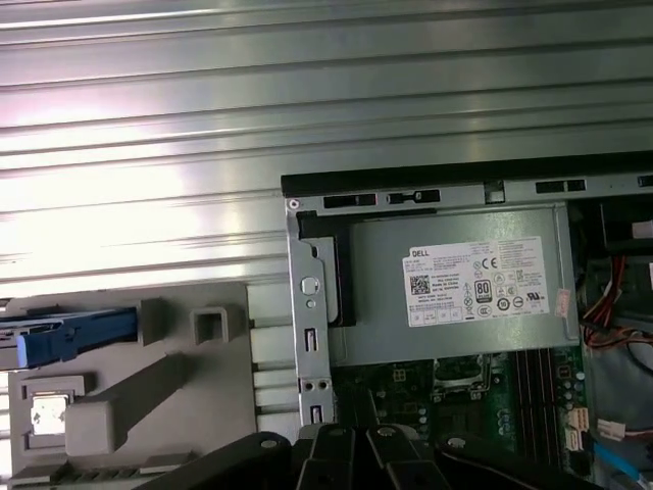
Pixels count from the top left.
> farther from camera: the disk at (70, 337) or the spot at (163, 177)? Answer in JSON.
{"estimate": "spot at (163, 177)"}
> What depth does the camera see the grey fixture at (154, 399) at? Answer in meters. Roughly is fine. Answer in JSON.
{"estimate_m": 0.30}
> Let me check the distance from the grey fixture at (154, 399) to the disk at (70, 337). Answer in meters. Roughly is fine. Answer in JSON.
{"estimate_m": 0.09}
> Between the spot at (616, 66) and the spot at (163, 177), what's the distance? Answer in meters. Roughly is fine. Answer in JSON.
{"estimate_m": 0.45}
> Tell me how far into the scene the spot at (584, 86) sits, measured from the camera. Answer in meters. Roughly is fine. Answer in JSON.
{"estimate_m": 0.39}
